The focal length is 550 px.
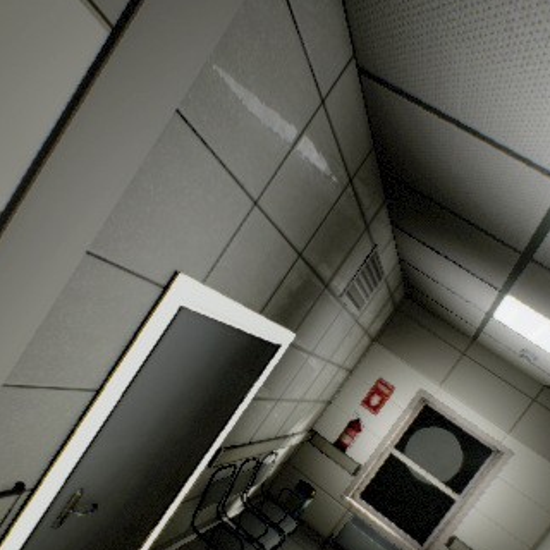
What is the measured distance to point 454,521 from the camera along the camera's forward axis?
6.30 metres

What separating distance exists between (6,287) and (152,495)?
7.46 ft

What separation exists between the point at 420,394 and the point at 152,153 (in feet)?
19.2

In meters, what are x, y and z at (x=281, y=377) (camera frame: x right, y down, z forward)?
(0.05, 0.83, 4.29)

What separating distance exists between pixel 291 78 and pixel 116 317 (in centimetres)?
106

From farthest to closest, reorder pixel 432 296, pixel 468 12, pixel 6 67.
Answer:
pixel 432 296
pixel 468 12
pixel 6 67

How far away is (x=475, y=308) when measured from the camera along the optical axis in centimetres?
506

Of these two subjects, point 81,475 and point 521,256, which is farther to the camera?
point 521,256

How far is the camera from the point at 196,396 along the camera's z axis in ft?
9.81

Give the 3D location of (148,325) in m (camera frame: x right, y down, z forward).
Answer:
(-0.49, 0.21, 2.15)

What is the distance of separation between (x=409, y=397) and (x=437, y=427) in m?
0.54

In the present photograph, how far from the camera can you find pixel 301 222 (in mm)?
2931

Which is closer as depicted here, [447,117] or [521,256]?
[447,117]

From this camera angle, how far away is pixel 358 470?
22.2ft

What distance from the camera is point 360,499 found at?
680 cm

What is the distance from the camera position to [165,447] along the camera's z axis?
3028 mm

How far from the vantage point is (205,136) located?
74.4 inches

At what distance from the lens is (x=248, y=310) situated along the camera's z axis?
9.53 feet

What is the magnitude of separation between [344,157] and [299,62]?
860 millimetres

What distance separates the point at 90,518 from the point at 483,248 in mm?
2737

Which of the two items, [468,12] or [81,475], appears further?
[81,475]

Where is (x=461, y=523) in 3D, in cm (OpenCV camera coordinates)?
(231, 307, 630)

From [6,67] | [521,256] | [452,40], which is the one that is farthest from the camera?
[521,256]
